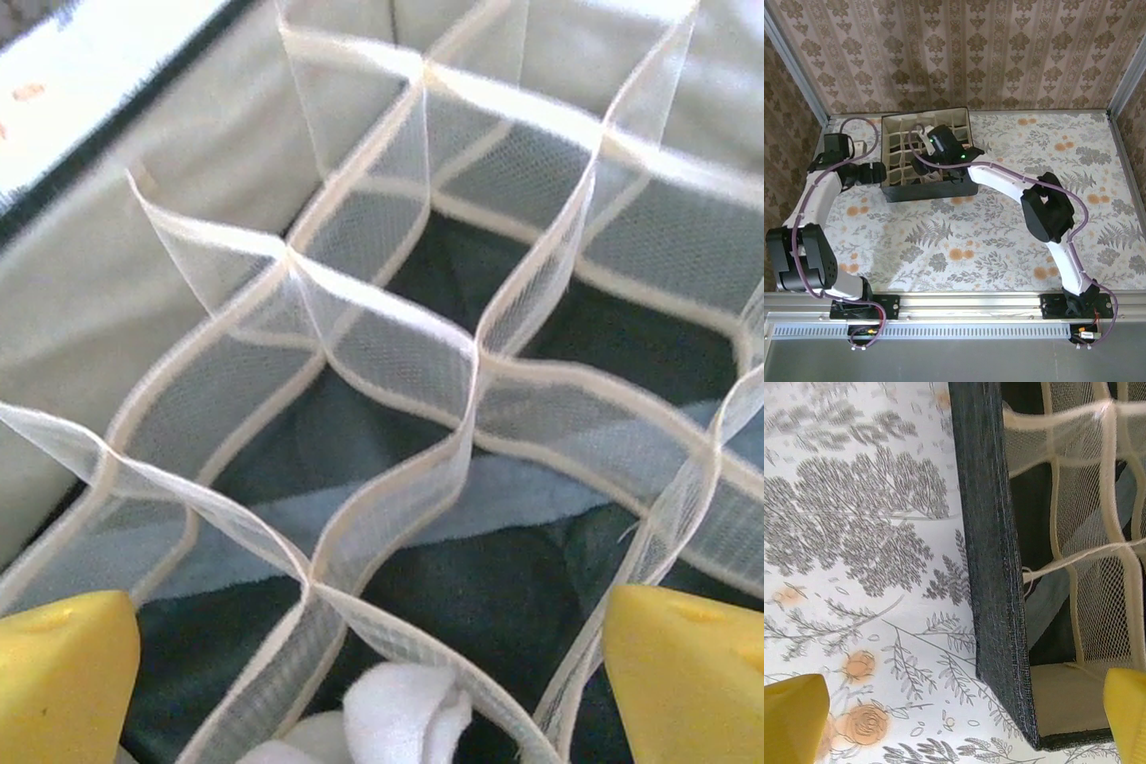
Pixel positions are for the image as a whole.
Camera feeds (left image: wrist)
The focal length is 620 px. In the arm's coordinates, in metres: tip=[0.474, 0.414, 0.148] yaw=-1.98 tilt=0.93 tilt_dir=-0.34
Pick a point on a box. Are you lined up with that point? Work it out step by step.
Box: pixel (41, 350)
Going straight down, the gripper lands at: (409, 667)
Offset right in the image ~ -0.111 m
Offset up in the image ~ 0.092 m
Image right, in the arm's axes = (cos(yaw), sin(yaw)) = (cos(-1.98), sin(-1.98)) = (-0.398, -0.917)
Image up, in the arm's axes = (-sin(yaw), cos(yaw)) = (0.917, -0.398)
Move = offset right * image right + offset up * image up = -0.111 * (-0.398, -0.917) + 0.092 * (0.917, -0.398) = (0.129, 0.065) m
Goal = tip + move = (0.474, 0.414) + (0.129, 0.065) = (0.603, 0.479) m
Length of the move = sqrt(0.129**2 + 0.065**2) = 0.144 m
Lined up (within 0.02 m)? 0.144 >= 0.02, so no
